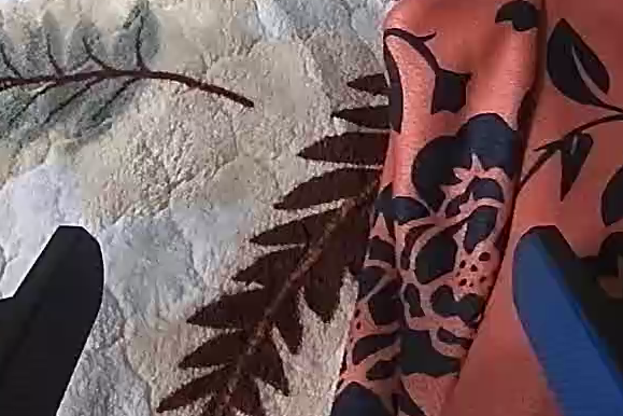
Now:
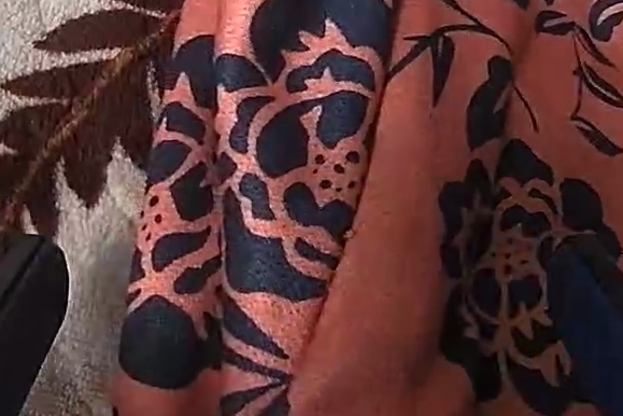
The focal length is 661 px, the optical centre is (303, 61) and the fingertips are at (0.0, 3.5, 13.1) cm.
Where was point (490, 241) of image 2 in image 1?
out of view
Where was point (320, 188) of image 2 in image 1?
[458, 286]
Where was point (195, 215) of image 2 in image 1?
[388, 320]
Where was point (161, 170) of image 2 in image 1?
[365, 289]
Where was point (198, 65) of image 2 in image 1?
[389, 206]
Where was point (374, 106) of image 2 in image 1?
[505, 213]
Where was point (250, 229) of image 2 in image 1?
[409, 325]
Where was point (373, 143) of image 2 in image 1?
[505, 243]
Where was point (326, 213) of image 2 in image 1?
[461, 305]
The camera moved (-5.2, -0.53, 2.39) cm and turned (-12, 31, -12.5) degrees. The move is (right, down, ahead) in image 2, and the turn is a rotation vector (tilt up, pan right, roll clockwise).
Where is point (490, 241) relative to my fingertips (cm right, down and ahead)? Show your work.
In image 1: out of view, so can't triangulate
Depth by eye ≈ 14.0 cm
Right of the camera ≈ 4.2 cm
Down from the camera ≈ 4.0 cm
Offset = (right, down, depth) - fingertips = (4.2, 4.0, 14.0) - (0.0, 3.5, 13.1) = (4.2, 0.5, 0.9) cm
Between the fingers? maybe
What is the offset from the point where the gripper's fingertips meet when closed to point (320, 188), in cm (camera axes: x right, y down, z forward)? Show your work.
In image 1: (458, 286)
Lens distortion: large, but it mostly cancels out here
With the camera's turn undone = (458, 286) rotated by (12, -31, 12.5) degrees = (56, 131)
Shift in x = 56 - 320 = -264 px
Pixels from centre = 56 - 303 = -247 px
Depth = (focal length · move right - pixels from centre · move ahead) / shift = (661 · (-5.2) - (-247) · 2.39) / (-264) = (-3437.2 - (-590.33)) / (-264) = -2846.87 / (-264) = 10.8 cm
Right of the camera = (x - centre x) · depth / focal length = (320 - 303) · 10.8 / 661 = 0.3 cm
Down from the camera = (y - centre y) · depth / focal length = (188 - 61) · 10.8 / 661 = 2.1 cm
Offset = (right, down, depth) - fingertips = (0.3, 2.1, 10.8) - (0.0, 3.5, 13.1) = (0.3, -1.4, -2.3) cm
Between the fingers? no
